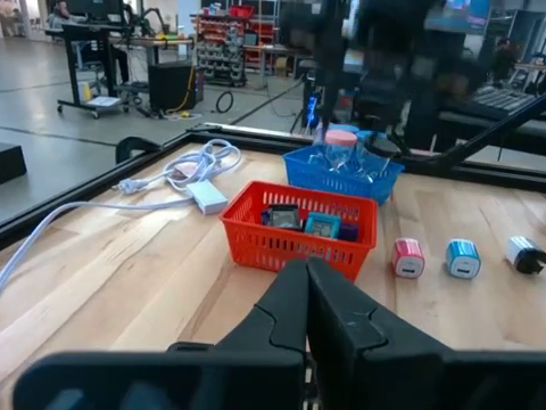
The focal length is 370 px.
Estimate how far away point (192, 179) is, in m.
0.575
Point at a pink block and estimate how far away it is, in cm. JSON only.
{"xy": [406, 256], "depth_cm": 38.0}
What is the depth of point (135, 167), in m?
0.606
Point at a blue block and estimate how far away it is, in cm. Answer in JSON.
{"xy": [463, 259], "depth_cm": 38.8}
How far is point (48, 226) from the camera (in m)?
0.437
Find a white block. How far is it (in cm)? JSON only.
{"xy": [524, 255], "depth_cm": 40.7}
